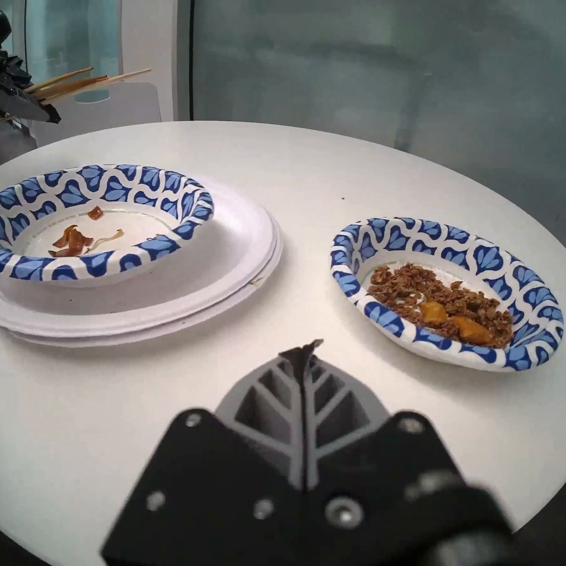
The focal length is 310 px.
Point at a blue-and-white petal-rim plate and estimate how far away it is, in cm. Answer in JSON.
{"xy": [370, 244], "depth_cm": 28.0}
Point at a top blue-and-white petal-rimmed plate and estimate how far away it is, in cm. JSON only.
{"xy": [158, 206], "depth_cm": 28.8}
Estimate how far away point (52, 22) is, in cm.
184.0
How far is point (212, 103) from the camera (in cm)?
117.6
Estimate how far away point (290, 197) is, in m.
0.415
